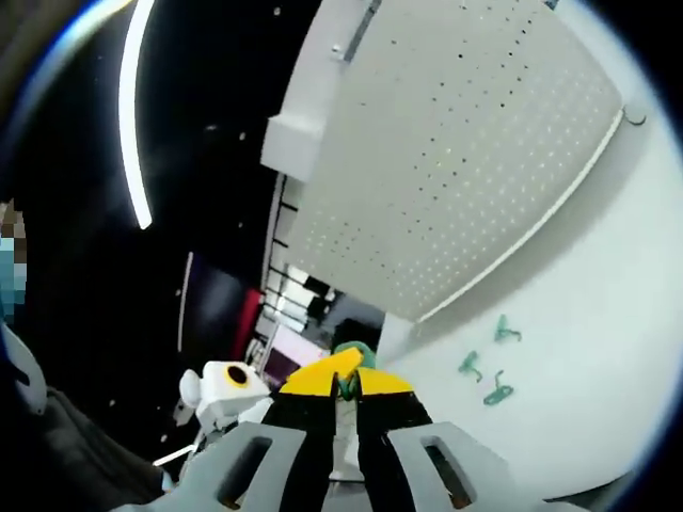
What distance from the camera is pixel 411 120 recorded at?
0.244 m

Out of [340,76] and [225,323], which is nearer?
[225,323]

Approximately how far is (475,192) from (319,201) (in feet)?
0.844

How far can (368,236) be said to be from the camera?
0.406 metres

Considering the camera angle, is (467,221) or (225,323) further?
(225,323)

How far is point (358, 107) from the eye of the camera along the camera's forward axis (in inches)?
9.87

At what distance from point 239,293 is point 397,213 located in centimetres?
61.4

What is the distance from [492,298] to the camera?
33.1cm

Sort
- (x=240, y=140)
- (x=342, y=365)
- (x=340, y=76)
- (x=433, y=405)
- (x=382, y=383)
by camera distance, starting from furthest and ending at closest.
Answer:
(x=240, y=140) → (x=340, y=76) → (x=433, y=405) → (x=342, y=365) → (x=382, y=383)

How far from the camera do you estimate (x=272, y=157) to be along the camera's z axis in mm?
2726

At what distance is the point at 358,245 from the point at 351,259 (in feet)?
0.141

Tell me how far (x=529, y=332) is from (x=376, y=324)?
8.225 feet

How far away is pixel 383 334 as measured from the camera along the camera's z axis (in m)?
0.738

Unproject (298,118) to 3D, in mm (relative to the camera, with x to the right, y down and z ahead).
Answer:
(-608, -1870, 2436)

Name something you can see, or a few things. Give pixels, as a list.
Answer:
- small green metal hook (369, 356)

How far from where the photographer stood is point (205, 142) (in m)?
1.780

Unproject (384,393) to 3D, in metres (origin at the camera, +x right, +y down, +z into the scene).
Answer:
(0.015, 0.051, 0.078)

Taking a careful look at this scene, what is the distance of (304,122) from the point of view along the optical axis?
95.68 inches
